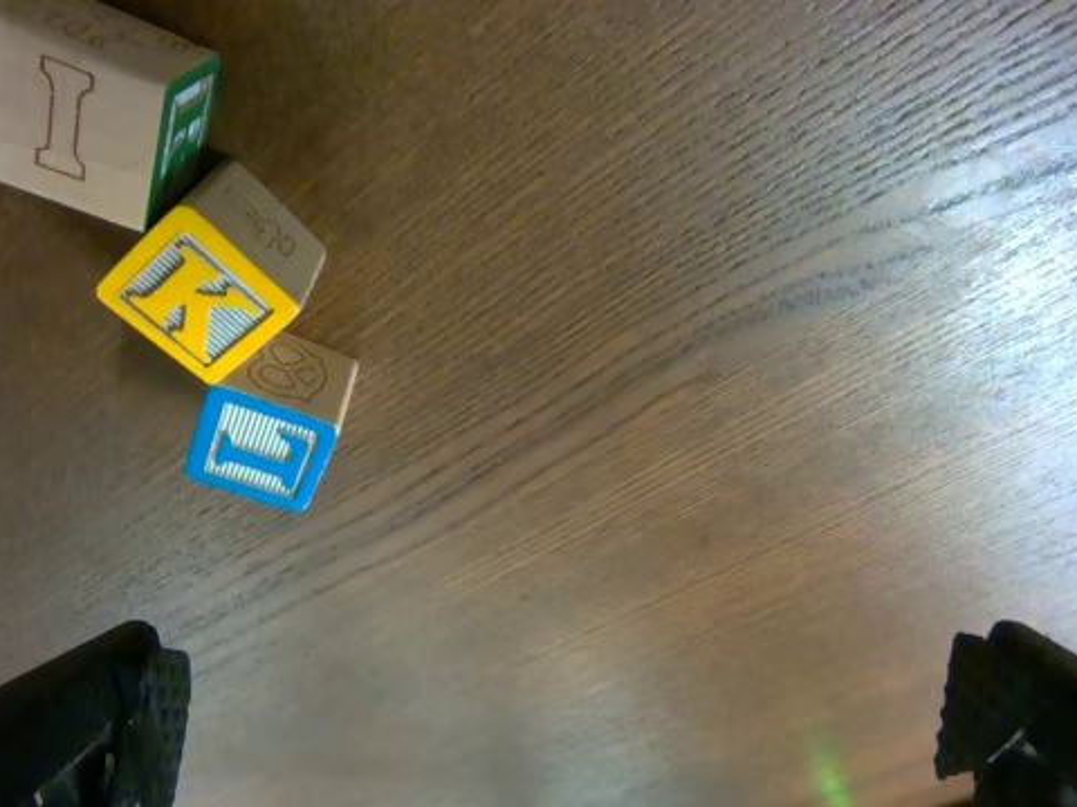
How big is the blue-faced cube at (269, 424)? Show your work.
True size: about 4.0 cm
Edges: (246, 495), (298, 340)
Size in pixels = sqrt((298 - 246)^2 + (495 - 340)^2) = 163 px
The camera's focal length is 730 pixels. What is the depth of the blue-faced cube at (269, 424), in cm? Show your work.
Depth = focal length * true size / size in pixels = 730 * 4.0 / 163 = 17.9 cm
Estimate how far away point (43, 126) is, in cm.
12.6
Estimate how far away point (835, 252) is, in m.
0.18
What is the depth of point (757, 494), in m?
0.23
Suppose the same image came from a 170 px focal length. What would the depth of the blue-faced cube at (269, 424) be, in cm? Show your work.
Depth = focal length * true size / size in pixels = 170 * 4.0 / 163 = 4.2 cm
